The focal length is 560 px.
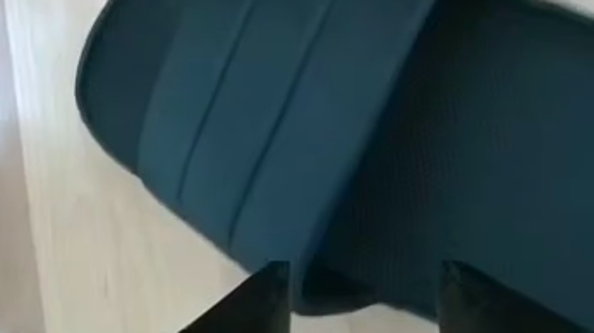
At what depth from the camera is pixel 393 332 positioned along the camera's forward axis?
17.0 centimetres

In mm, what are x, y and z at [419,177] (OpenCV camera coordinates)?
(29, 3, 131)

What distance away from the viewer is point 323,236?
0.379ft

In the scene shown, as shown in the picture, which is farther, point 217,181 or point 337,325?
point 337,325

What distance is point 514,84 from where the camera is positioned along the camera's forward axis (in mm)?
128

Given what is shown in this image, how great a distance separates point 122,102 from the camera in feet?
0.576

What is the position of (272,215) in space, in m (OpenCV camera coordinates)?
(-0.005, 0.011, 0.119)

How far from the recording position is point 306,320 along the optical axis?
0.182 m

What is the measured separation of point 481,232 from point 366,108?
4.2 centimetres

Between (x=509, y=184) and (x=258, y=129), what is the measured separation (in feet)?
0.191

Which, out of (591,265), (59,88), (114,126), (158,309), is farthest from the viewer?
(59,88)

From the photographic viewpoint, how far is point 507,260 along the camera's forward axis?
125 millimetres

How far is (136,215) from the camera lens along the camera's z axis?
0.689 ft

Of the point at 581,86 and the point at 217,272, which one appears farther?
the point at 217,272

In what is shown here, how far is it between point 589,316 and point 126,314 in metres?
0.160

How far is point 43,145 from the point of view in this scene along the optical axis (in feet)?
0.752

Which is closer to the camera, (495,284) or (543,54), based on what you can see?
(495,284)

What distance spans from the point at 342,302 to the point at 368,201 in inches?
1.01

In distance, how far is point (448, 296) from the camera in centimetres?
8.5

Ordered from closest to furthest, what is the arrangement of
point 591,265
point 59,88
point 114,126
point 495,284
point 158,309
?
point 495,284 < point 591,265 < point 114,126 < point 158,309 < point 59,88

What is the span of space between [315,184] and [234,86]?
0.031 m

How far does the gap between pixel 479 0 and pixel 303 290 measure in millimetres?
78

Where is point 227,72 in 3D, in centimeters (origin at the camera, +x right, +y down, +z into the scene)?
(-1.6, -2.1, 12.8)
